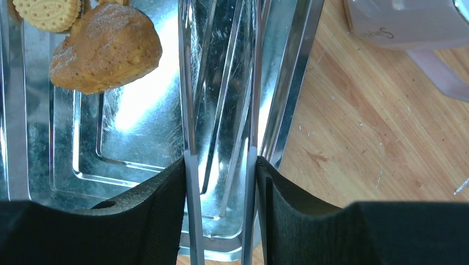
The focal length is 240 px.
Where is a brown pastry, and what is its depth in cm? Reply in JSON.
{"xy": [108, 54], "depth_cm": 18.0}
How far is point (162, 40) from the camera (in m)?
0.202
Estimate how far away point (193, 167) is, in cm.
13.6
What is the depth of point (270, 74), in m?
0.208
